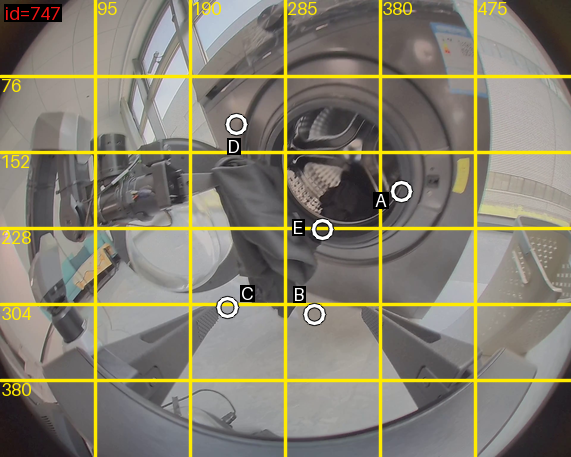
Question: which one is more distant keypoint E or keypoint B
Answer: keypoint B

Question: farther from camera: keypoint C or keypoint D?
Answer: keypoint C

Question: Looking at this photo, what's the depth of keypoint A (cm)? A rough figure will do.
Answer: 22

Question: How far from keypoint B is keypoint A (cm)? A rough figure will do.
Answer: 50

